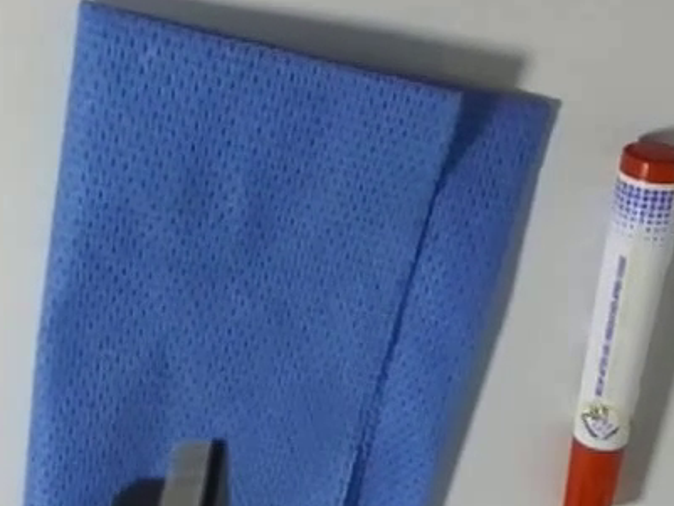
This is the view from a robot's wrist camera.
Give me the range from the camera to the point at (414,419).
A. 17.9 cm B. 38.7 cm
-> B.
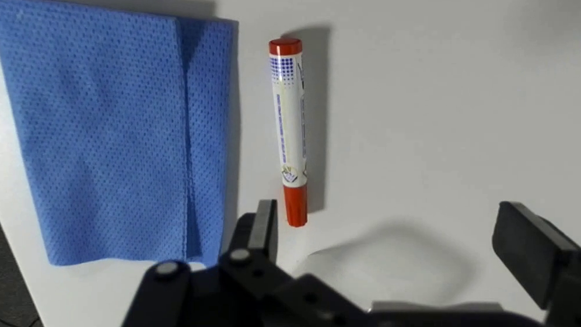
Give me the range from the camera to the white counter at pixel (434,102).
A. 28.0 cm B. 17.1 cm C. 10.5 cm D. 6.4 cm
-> A.
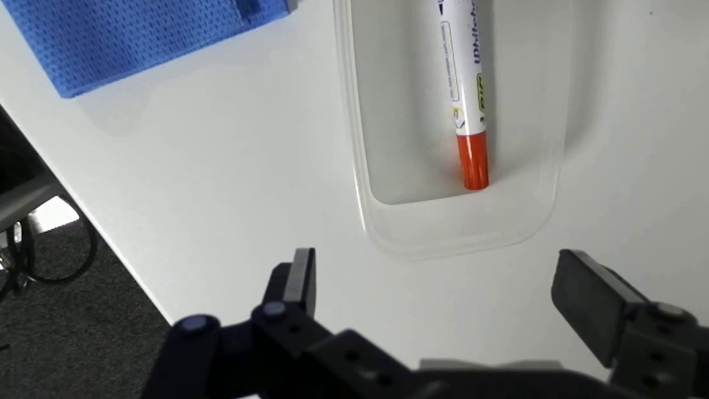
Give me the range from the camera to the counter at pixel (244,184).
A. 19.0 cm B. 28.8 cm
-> B.
